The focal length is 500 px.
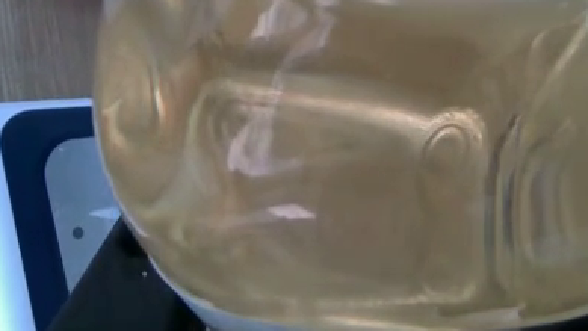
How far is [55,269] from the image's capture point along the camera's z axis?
0.162 m

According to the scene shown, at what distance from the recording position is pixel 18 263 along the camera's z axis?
0.153m

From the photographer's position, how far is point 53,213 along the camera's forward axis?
0.537 feet

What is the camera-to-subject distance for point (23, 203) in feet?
0.519

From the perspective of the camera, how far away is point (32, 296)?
6.11 inches

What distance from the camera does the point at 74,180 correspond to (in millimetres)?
171

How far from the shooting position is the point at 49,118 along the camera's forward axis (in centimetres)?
16.8

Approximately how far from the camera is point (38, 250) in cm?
15.9
